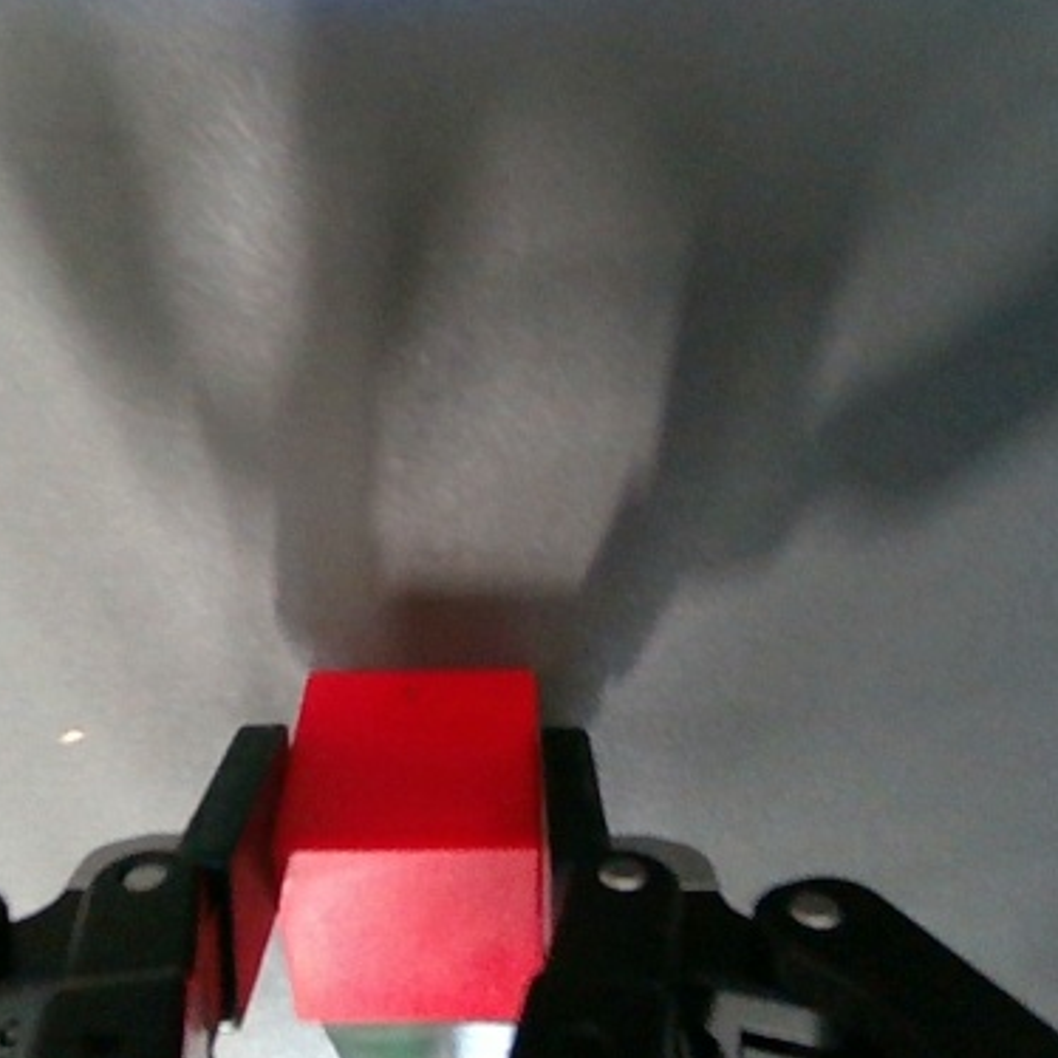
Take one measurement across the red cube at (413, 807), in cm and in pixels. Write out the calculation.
Actual size ≈ 4.7 cm
Endpoints: (413, 671), (413, 1025)
Size in pixels = 1025 − 671 = 354 px
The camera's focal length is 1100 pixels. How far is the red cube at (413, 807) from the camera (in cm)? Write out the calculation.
Depth = focal length × actual size ÷ size in pixels = 1100 × 4.7 ÷ 354 = 14.6 cm
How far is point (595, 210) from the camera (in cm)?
11.9
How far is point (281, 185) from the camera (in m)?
0.12
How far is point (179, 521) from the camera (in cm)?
15.1
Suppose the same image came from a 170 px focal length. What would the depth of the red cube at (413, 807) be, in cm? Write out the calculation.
Depth = focal length × actual size ÷ size in pixels = 170 × 4.7 ÷ 354 = 2.3 cm
